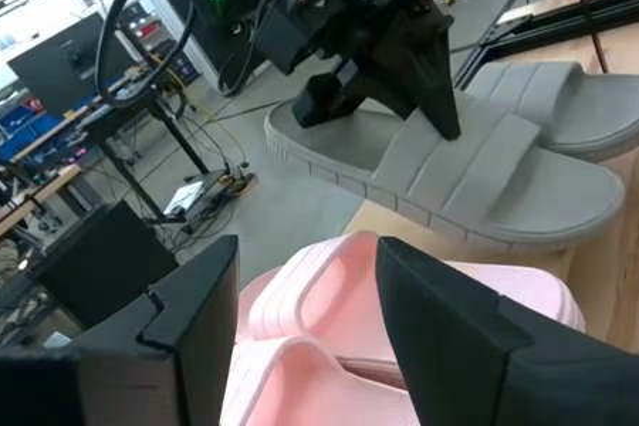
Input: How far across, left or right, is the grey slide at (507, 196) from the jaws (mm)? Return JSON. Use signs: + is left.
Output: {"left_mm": -144}
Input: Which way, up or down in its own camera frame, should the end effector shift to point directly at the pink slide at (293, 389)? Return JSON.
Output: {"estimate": "down"}
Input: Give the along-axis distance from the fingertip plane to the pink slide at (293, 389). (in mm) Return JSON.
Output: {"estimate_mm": 114}
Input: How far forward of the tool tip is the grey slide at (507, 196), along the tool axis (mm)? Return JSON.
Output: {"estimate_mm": 175}
